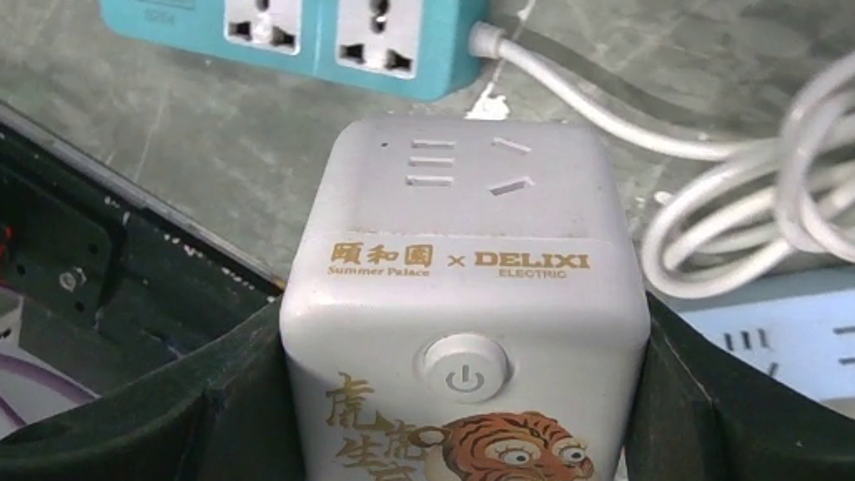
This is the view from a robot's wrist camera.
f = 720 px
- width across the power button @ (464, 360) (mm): 12
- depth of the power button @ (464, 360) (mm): 105
